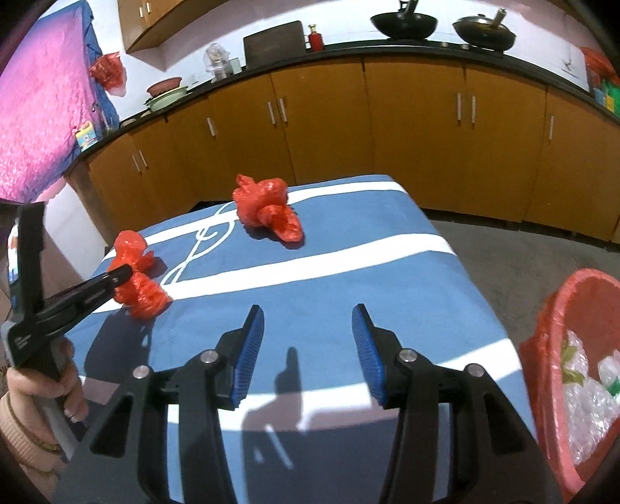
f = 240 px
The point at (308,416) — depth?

The depth is 12.8 centimeters.

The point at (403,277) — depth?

The depth is 19.5 centimeters.

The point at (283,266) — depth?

The depth is 23.7 centimeters.

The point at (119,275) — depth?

The depth is 18.4 centimeters.

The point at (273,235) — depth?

The depth is 28.1 centimeters.

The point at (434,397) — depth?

The depth is 5.4 centimeters.

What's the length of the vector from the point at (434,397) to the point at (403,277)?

Straight line: 15.0 centimeters.

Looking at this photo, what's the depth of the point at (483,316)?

I'd say 14.8 centimeters.

